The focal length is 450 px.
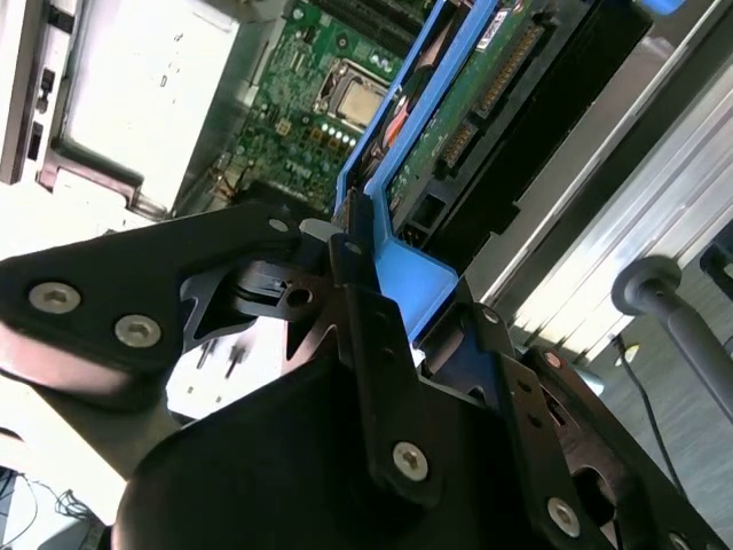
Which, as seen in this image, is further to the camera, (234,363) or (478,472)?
(234,363)

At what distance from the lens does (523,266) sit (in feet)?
1.080

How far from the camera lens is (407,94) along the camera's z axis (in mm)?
201

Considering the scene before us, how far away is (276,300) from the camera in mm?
106

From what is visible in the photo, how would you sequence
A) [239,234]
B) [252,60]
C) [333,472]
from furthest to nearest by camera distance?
[252,60] → [239,234] → [333,472]

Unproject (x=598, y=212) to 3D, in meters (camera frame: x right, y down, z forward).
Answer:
(0.159, -0.041, 0.307)

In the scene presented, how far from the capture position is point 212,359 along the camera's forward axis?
565 mm

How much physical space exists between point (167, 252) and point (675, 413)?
230.3 centimetres

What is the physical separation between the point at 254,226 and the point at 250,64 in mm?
332

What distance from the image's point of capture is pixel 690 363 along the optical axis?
0.488 m

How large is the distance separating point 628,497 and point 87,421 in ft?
0.320

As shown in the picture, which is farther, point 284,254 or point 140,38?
point 140,38

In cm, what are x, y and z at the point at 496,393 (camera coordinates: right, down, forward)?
(2.7, 2.5, 9.3)

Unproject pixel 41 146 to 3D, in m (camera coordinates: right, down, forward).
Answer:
(-0.202, -0.079, 0.280)

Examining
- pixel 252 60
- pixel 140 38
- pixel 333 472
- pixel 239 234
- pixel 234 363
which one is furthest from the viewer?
pixel 234 363

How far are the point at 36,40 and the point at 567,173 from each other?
338 mm

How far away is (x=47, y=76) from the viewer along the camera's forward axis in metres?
0.260

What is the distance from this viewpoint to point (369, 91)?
0.407 meters

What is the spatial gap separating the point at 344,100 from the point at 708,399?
2.116 metres

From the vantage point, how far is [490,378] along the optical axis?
0.098 m

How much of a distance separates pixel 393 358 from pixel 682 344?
0.528m

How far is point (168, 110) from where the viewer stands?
0.922 ft

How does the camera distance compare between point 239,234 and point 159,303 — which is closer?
point 159,303
